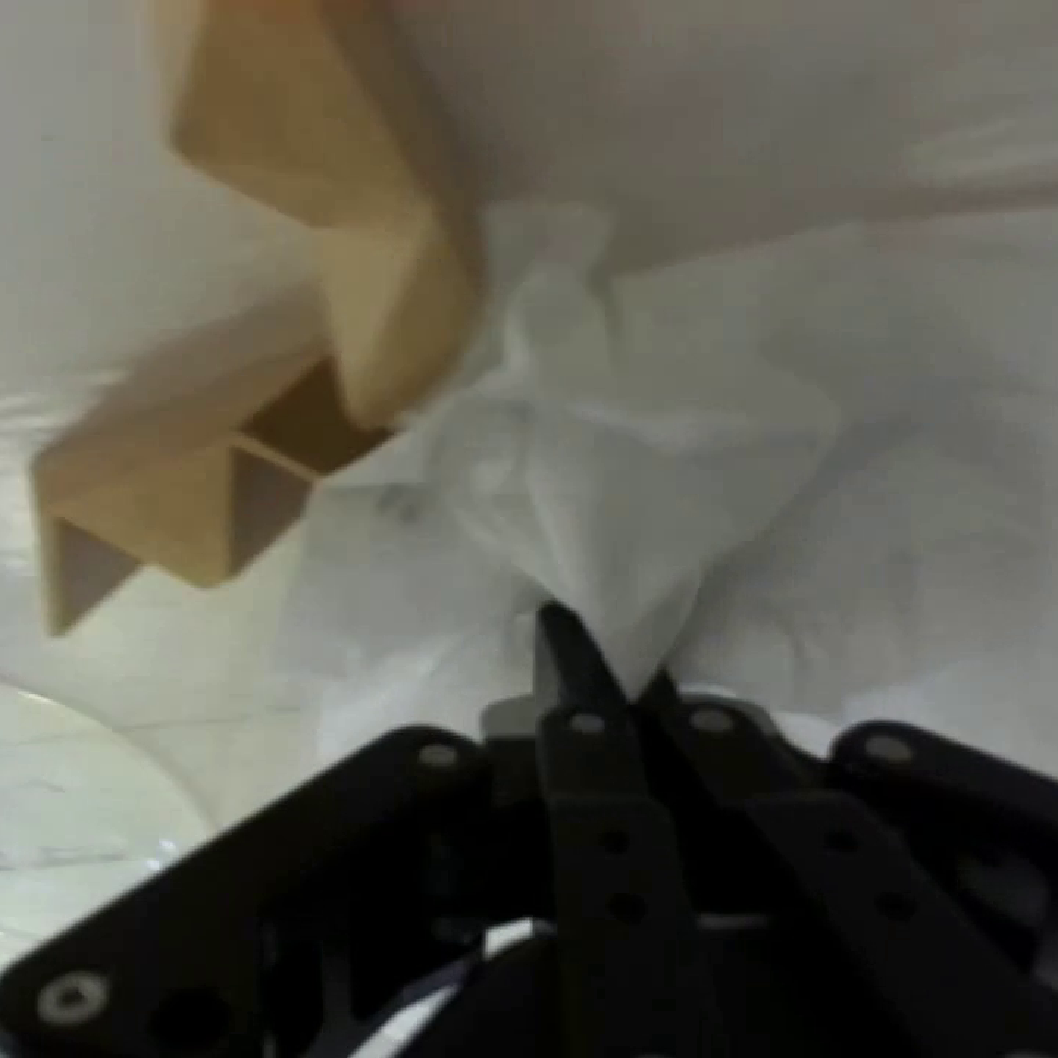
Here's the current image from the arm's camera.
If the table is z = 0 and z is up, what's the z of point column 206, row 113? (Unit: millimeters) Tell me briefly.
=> Its height is 21 mm.
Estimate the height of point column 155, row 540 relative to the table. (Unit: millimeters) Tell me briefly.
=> It's 20 mm up.
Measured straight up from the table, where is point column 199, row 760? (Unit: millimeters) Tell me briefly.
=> It's 0 mm up.
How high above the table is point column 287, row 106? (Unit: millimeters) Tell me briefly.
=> It's 22 mm up.
